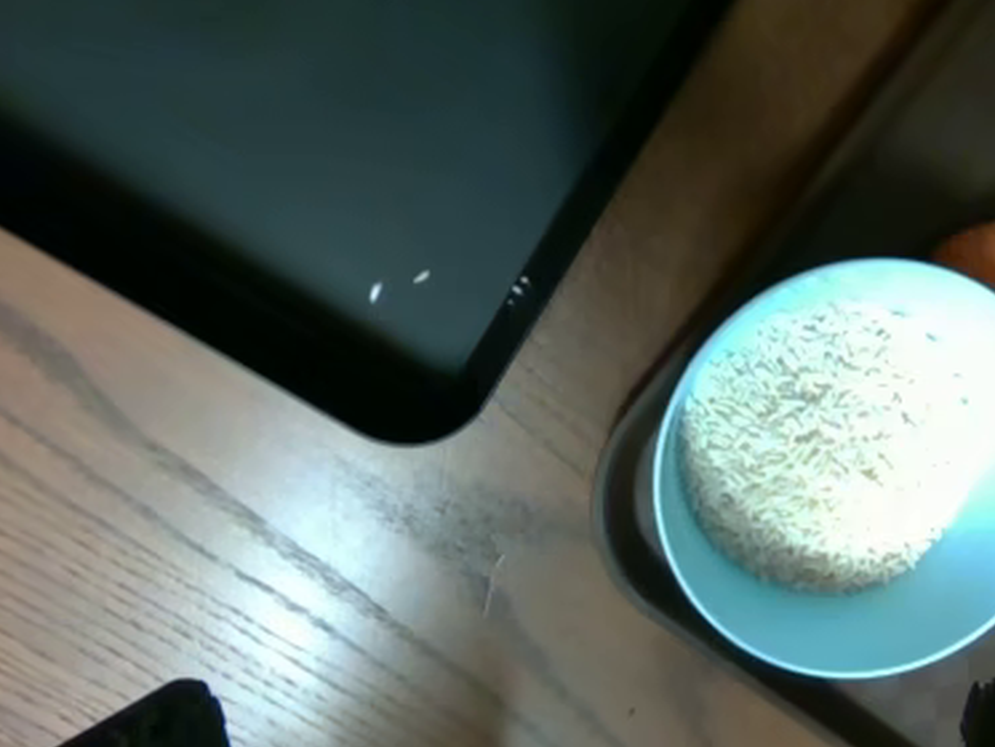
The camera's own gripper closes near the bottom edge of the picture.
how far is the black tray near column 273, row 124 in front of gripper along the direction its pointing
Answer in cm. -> 19.9 cm along the approach axis.
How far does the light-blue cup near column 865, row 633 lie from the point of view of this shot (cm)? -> It's 26.4 cm away.
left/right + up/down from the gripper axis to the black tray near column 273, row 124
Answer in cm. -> Move the gripper 9.4 cm left and 3.8 cm up.
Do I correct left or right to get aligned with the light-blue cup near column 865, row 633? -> Hmm, right.
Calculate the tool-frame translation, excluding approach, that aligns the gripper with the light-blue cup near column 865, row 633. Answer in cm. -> Shift 8.5 cm right and 10.3 cm down.
